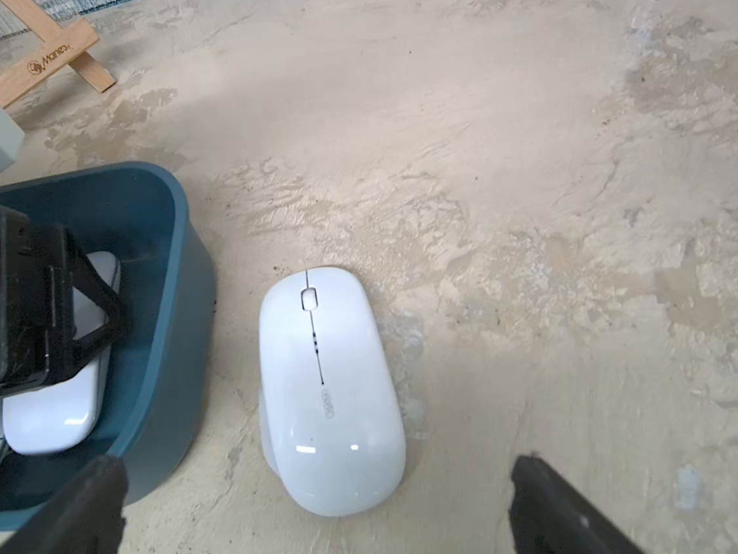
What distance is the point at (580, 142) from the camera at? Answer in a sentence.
From the look of it, the point at (580, 142) is 27.4 centimeters from the camera.

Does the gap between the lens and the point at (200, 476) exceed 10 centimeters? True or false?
true

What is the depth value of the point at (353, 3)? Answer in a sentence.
The depth of the point at (353, 3) is 38.0 centimeters.

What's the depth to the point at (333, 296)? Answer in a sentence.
The point at (333, 296) sits 22.3 centimeters from the camera.

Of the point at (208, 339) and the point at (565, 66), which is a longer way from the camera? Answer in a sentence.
Of the point at (208, 339) and the point at (565, 66), the camera is farther from the point at (565, 66).

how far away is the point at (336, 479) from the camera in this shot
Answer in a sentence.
Looking through the camera, the point at (336, 479) is about 18.6 centimeters away.

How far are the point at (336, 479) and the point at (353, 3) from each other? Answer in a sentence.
From the point at (336, 479) to the point at (353, 3) it is 36.3 centimeters.

